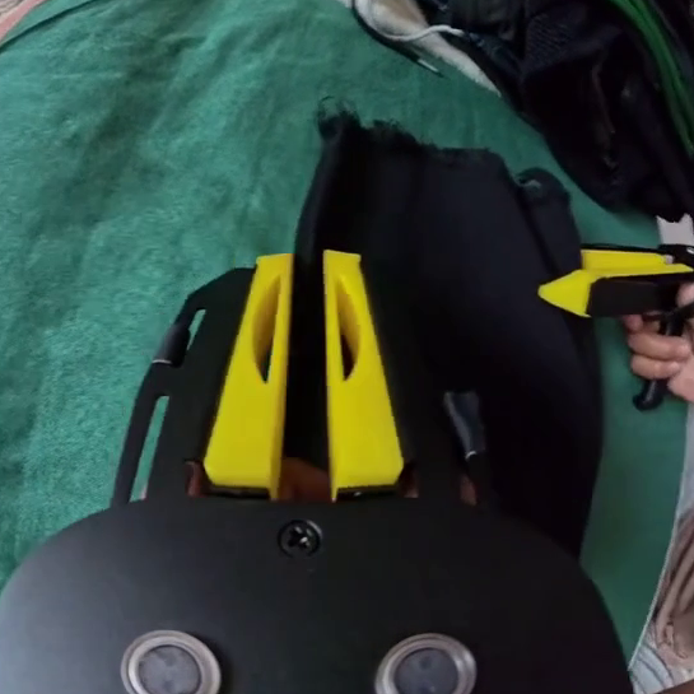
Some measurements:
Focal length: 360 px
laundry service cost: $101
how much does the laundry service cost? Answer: the laundry service costs $101.
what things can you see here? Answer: black cloth, green blanket, two yellow-tipped grippers, a hand, pile of dark clothes
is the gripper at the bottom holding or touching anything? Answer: its jaws are around the edge of a piece of black fabric, though it's hard to tell if they're gripping it.
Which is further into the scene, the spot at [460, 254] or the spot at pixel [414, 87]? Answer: The spot at pixel [414, 87].
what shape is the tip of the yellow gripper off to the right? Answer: it comes to a point, like a wedge.
